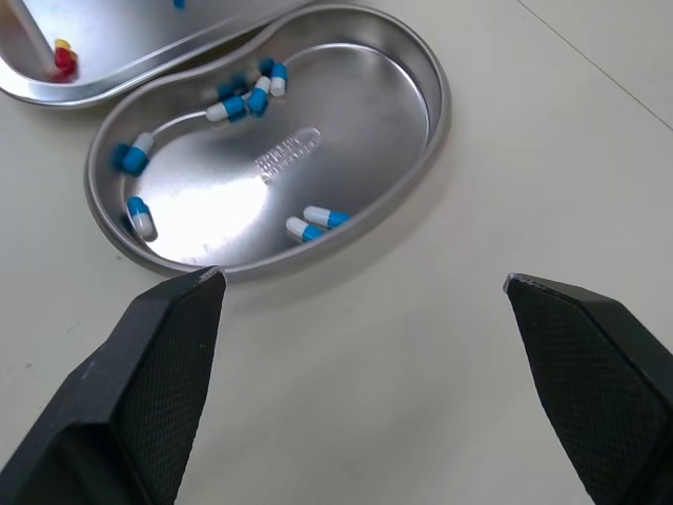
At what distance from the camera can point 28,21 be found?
0.746ft

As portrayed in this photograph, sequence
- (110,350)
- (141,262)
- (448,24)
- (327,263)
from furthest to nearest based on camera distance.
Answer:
1. (448,24)
2. (327,263)
3. (141,262)
4. (110,350)

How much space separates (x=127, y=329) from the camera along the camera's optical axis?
64mm

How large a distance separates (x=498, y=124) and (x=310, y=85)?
10.4 centimetres

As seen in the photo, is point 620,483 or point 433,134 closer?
point 620,483

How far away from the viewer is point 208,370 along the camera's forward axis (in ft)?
0.29

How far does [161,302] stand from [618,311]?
80 millimetres

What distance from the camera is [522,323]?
96 millimetres

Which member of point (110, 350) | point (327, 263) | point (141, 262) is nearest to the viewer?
point (110, 350)

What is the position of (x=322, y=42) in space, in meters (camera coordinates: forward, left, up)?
(0.222, 0.008, 0.117)

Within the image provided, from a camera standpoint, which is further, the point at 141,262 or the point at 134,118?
the point at 134,118

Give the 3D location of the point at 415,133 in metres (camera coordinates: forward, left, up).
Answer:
(0.221, -0.042, 0.067)

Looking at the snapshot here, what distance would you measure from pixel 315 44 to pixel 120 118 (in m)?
0.11

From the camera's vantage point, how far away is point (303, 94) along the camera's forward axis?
0.727 feet

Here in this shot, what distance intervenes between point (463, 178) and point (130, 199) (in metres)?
0.16

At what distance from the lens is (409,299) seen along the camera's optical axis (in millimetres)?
183

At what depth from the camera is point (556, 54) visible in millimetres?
241

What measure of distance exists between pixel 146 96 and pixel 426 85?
142 millimetres

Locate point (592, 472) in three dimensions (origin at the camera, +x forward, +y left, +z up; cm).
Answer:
(7.1, -4.4, -3.8)

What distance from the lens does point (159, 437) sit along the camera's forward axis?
0.06 metres

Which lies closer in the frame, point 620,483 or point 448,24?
point 620,483

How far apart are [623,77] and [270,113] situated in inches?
8.16

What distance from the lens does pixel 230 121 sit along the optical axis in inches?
8.44
